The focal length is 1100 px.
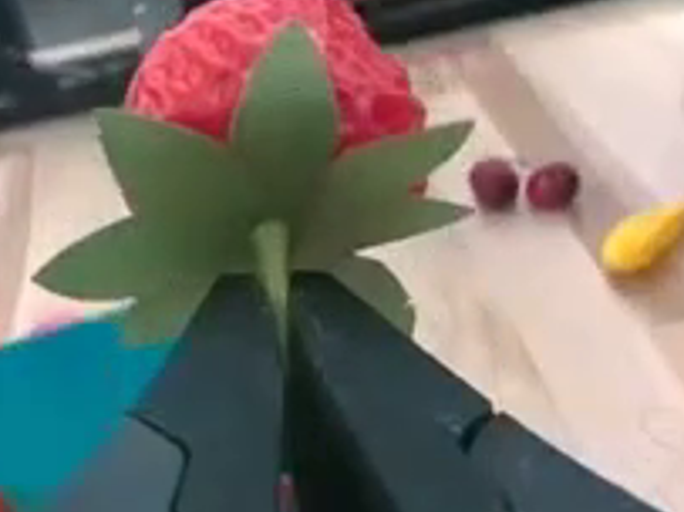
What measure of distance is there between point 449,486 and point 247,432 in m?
0.01

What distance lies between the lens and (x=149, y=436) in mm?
72

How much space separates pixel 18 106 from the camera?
0.74 meters

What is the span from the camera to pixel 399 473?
0.07 meters

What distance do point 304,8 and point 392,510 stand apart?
0.214 ft

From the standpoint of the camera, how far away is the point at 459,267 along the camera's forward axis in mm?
499

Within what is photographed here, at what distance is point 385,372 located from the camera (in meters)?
0.08

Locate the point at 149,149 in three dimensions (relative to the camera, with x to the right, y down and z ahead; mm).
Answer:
(-19, -10, 106)

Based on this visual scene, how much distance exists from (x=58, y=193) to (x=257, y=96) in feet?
1.83

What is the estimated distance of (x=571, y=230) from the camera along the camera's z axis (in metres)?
0.51

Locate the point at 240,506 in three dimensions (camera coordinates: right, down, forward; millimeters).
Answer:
(-6, 14, 64)

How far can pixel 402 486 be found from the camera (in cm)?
6.9

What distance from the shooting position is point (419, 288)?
1.609 ft

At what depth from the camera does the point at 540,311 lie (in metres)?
0.46

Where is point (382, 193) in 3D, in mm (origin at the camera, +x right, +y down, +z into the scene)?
(4, -6, 111)
